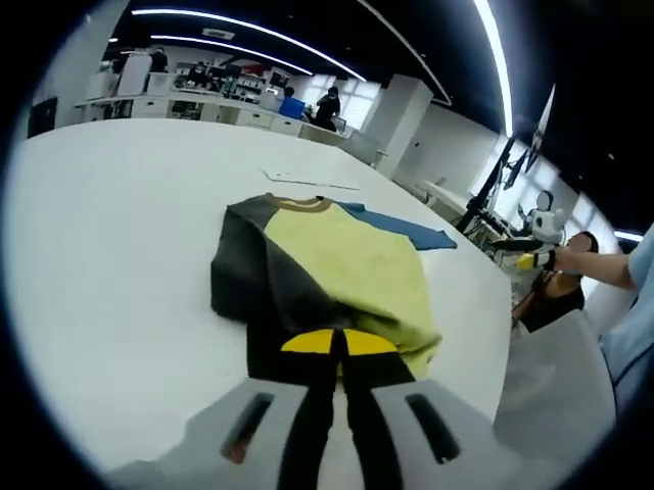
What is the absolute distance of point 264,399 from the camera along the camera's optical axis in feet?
0.18

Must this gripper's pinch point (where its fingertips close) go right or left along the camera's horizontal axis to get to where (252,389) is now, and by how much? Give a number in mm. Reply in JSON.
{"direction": "left", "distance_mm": 27}

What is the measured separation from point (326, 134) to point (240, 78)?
421.6 cm

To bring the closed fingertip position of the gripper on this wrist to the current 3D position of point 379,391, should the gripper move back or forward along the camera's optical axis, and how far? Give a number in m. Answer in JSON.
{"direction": "back", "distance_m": 0.063}

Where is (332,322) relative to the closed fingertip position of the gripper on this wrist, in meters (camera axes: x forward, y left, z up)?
(0.049, 0.001, -0.019)

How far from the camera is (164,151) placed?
0.35 metres

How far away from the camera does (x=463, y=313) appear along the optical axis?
31.4 cm

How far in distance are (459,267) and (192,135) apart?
2.824 feet

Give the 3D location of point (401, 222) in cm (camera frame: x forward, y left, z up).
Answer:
(54.4, -16.8, 4.7)

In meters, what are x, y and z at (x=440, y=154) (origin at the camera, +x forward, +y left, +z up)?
(4.336, -2.440, 1.998)

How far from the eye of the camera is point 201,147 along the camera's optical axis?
44.8 centimetres

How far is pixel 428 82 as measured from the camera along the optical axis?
3349 mm

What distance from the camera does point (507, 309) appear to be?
1.325 feet

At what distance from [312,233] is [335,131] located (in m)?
3.01

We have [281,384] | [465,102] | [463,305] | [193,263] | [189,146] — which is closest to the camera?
[281,384]

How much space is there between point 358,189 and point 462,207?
69.05 inches

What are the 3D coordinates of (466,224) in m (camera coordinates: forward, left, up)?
(0.994, -0.690, 0.084)

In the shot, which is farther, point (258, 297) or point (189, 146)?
point (189, 146)

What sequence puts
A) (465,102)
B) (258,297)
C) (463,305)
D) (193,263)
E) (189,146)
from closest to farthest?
(258,297), (193,263), (463,305), (189,146), (465,102)

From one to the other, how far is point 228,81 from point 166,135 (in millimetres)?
5816

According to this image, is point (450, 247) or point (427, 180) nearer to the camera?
point (450, 247)

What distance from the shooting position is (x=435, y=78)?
296.6 centimetres

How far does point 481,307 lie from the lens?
0.36m

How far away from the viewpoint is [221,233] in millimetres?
240

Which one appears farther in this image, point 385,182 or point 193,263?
point 385,182

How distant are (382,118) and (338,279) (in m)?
4.58

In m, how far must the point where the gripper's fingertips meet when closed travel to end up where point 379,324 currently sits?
0.08
